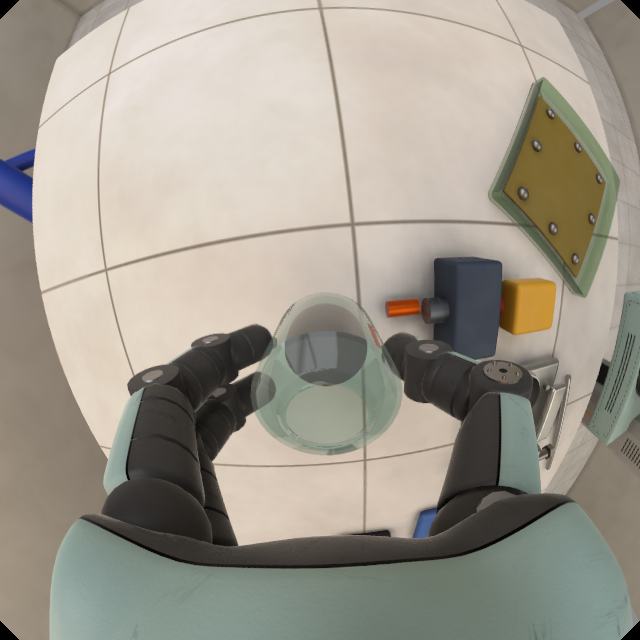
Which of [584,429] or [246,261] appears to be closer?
[246,261]

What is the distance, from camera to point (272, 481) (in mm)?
319

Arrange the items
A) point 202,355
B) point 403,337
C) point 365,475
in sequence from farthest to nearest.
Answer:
point 365,475, point 403,337, point 202,355

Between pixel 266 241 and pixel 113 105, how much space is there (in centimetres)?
28.4

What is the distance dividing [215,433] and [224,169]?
0.222 m

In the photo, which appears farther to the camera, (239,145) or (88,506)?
(88,506)

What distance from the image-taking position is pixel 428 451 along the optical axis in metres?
0.304

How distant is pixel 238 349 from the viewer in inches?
5.01

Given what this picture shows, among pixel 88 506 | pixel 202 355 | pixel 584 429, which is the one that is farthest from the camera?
pixel 584 429

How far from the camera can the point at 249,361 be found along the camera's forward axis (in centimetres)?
13.3

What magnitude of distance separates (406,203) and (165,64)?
0.324 metres

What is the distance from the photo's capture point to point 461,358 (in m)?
0.104

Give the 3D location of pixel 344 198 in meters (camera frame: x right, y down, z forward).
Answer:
(0.022, -0.109, 0.219)

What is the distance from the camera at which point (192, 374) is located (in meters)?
0.097

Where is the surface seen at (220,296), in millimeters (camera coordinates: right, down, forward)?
(-97, -23, 245)

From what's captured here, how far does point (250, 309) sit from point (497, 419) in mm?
225

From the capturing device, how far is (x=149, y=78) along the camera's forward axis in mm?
167

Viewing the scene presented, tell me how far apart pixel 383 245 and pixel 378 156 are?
85 millimetres

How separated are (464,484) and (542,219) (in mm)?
313

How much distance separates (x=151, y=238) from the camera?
0.226 m

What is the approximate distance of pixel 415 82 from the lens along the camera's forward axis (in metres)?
0.179

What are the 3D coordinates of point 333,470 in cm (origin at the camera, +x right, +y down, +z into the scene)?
(1.8, 19.9, 31.1)

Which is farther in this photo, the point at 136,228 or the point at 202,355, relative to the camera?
the point at 136,228
